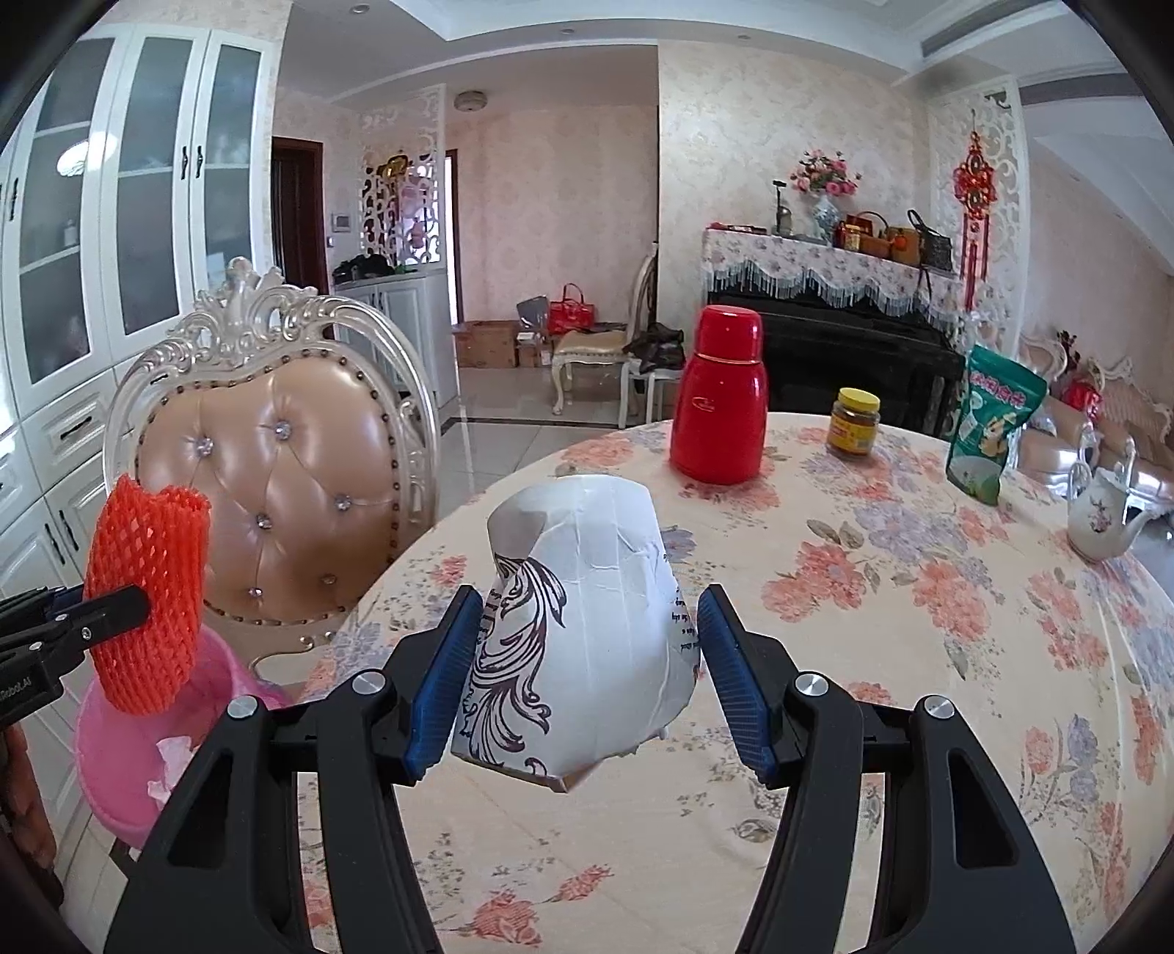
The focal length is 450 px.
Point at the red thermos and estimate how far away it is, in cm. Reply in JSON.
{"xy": [720, 396], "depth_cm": 56.5}
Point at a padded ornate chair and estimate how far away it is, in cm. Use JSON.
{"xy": [287, 470], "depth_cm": 49.0}
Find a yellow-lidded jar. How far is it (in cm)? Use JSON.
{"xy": [852, 424], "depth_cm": 65.5}
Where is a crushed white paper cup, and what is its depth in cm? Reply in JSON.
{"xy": [587, 646], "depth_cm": 8.4}
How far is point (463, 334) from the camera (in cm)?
385.7
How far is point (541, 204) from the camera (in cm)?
341.1
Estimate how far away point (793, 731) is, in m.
0.062
